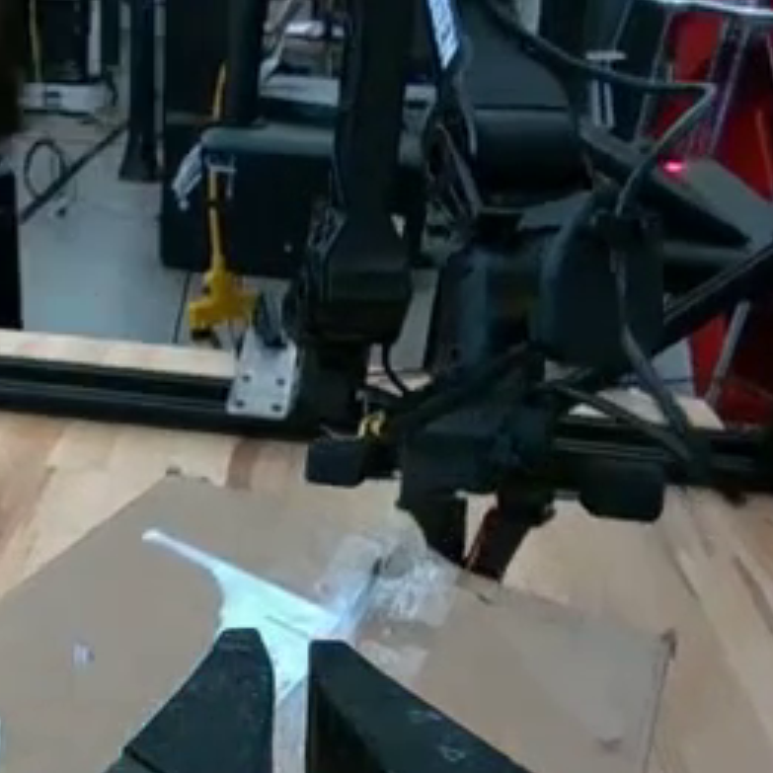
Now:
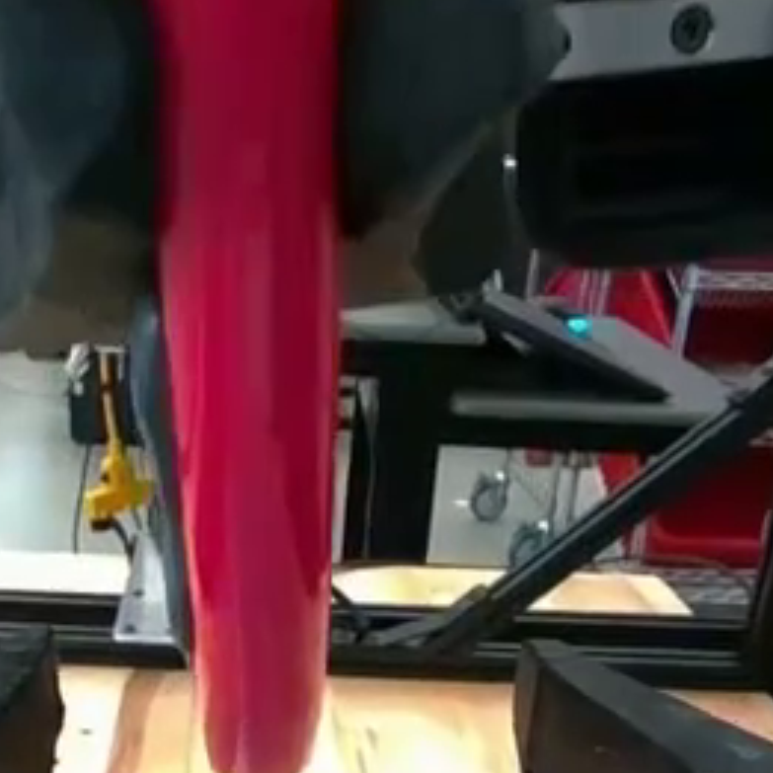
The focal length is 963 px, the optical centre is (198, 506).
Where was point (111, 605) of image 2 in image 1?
[223, 386]
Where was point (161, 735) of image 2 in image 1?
[264, 487]
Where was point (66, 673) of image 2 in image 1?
[187, 436]
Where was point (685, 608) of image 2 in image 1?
[719, 424]
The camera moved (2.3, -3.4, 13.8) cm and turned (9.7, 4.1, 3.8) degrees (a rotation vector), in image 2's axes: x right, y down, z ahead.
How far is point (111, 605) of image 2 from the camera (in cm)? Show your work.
Same point in image 1: (223, 386)
Lens distortion: small
With the camera's turn undone = (223, 386) rotated by (-9.7, -4.1, -3.8) degrees = (151, 550)
Shift in y = 550 - 605 = -55 px
Pixels from centre = 550 - 506 = 44 px
Depth = (focal length × move down - pixels from centre × move ahead) / shift = (963 × (-3.4) - 44 × 13.8) / (-55) = (-3274.2 - 607.2) / (-55) = -3881.4 / (-55) = 70.6 cm
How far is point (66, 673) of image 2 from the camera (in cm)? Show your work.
Same point in image 1: (187, 436)
Lens distortion: small
With the camera's turn undone = (187, 436) rotated by (-9.7, -4.1, -3.8) degrees = (118, 603)
Shift in y = 603 - 673 = -70 px
Pixels from centre = 603 - 506 = 97 px
Depth = (focal length × move down - pixels from centre × move ahead) / shift = (963 × (-3.4) - 97 × 13.8) / (-70) = (-3274.2 - 1338.6) / (-70) = -4612.8 / (-70) = 65.9 cm
